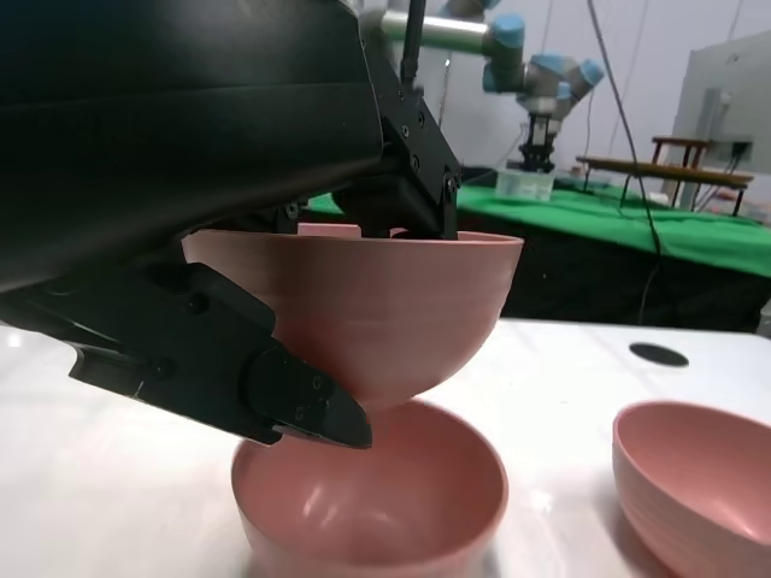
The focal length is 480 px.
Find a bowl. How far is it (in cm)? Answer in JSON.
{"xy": [411, 506], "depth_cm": 25.2}
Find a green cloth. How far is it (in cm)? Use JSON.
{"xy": [724, 241], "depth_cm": 85.7}
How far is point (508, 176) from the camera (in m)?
0.991
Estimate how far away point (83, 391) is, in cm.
35.9
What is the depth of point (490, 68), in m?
1.190
